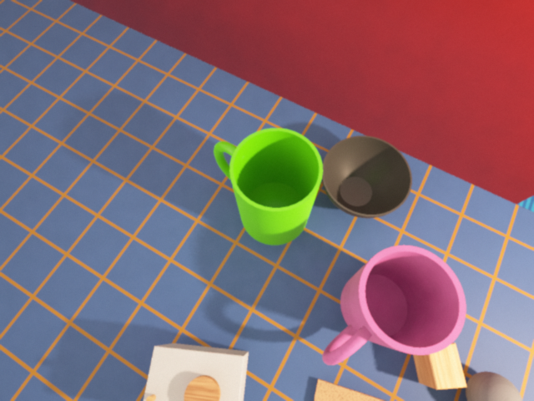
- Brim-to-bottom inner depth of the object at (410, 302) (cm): 9.1cm
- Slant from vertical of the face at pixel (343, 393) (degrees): 74°
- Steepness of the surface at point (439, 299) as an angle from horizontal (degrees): 87°
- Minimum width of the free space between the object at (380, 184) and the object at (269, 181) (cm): 1.4cm
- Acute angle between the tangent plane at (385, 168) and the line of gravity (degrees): 32°
